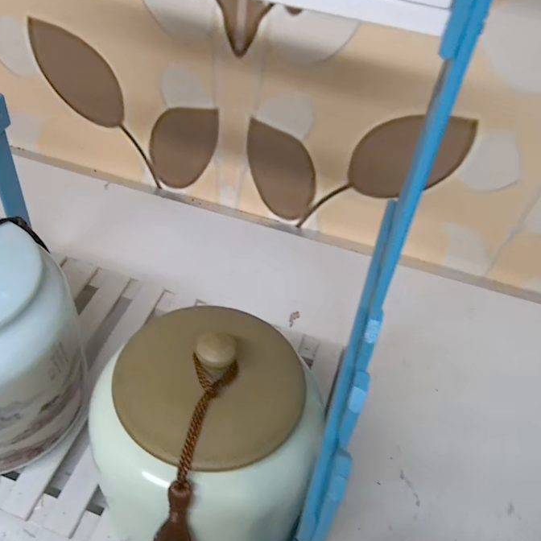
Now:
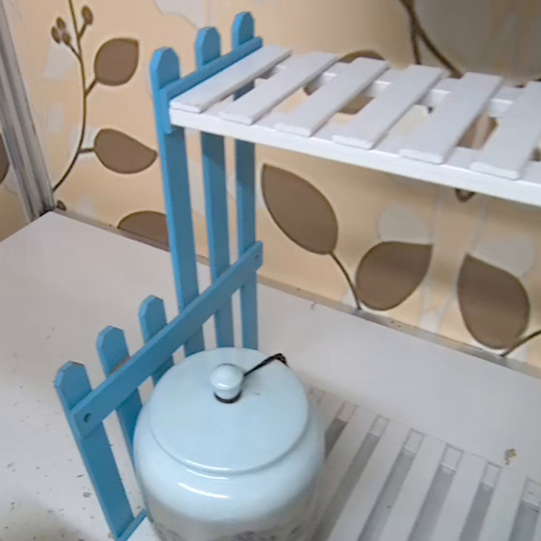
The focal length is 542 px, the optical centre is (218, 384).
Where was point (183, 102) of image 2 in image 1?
out of view
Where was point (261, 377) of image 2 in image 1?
out of view
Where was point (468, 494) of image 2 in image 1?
hidden
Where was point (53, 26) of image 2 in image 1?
out of view
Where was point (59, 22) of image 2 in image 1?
out of view
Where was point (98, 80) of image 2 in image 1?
out of view
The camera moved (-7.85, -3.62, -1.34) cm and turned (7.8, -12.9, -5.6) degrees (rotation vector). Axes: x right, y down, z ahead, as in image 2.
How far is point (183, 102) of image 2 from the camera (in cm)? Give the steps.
Match in image 1: out of view, so can't triangulate
Depth ~ 28.7 cm
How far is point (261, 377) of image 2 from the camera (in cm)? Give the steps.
Match in image 1: out of view, so can't triangulate
Depth ~ 33.7 cm
